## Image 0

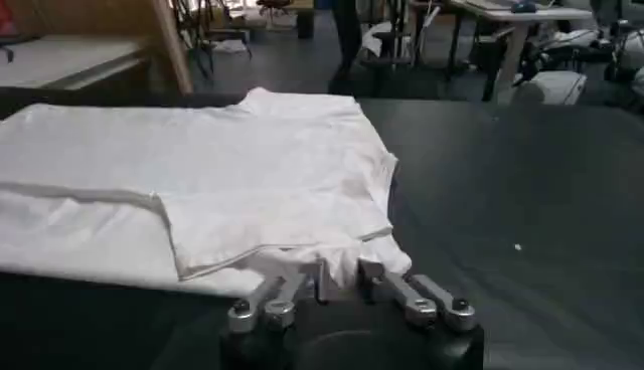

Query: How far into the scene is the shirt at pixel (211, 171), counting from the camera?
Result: ~38.2 cm
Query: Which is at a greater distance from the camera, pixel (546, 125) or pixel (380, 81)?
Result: pixel (380, 81)
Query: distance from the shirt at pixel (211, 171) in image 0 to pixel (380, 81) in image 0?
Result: ~132.5 cm
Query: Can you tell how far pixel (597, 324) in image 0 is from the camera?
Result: ~22.1 cm
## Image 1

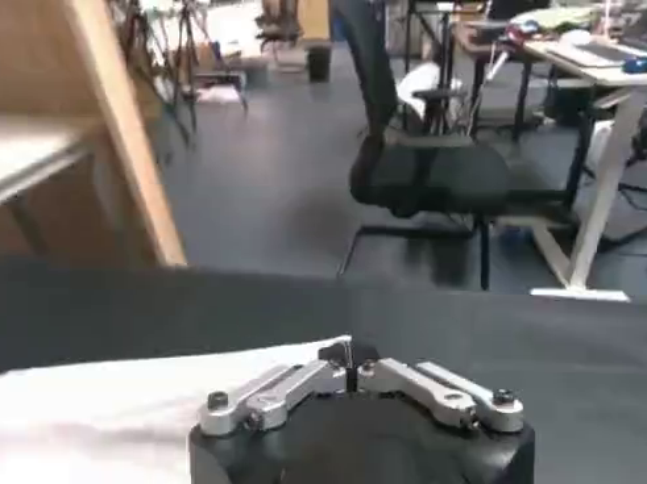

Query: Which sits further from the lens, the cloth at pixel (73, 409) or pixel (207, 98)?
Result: pixel (207, 98)
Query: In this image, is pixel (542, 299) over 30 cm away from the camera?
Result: yes
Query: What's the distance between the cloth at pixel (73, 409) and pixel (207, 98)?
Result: ~456.8 cm
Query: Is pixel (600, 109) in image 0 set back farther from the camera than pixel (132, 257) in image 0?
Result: yes
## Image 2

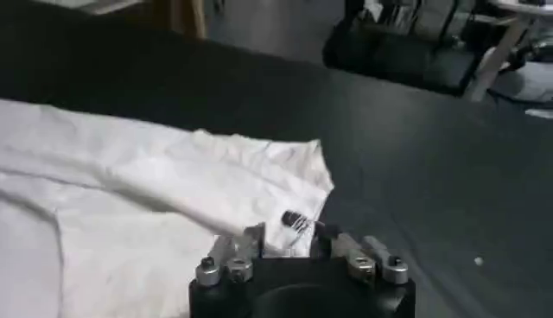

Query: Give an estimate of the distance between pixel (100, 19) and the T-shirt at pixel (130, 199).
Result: ~59.3 cm
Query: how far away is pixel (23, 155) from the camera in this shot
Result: ~30.8 cm
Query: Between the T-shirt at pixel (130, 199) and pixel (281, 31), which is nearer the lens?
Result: the T-shirt at pixel (130, 199)
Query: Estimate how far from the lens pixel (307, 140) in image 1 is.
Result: ~337.4 cm
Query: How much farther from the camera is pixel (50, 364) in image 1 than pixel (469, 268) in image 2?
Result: 10.8 cm
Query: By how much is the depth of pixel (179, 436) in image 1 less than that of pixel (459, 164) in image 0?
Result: 10.9 cm
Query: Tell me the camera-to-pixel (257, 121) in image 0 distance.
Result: ~50.2 cm
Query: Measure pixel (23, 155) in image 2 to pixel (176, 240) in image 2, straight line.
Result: ~21.2 cm
